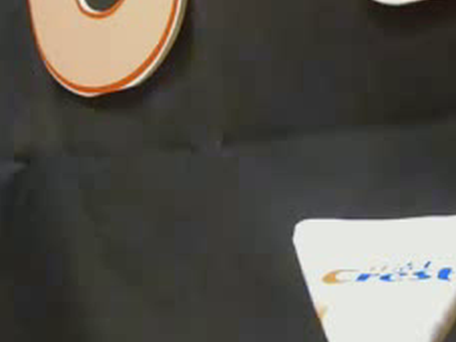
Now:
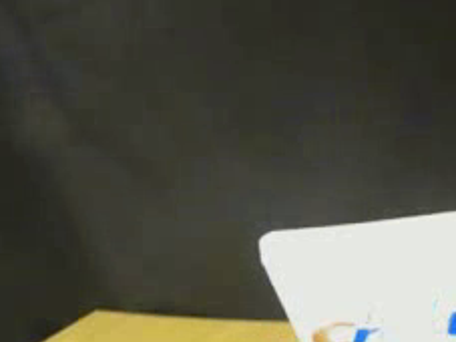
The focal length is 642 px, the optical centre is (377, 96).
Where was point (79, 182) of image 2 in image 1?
[101, 297]
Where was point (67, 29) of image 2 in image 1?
[118, 167]
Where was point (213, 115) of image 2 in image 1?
[241, 278]
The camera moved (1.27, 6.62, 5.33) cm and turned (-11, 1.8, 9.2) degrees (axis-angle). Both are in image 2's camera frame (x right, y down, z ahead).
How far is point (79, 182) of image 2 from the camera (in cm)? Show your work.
In image 1: (101, 297)
Lens distortion: too large to triangulate
Estimated depth ≈ 53.3 cm
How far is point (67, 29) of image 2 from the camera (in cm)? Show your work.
In image 1: (118, 167)
Lens distortion: too large to triangulate
Estimated depth ≈ 46.1 cm
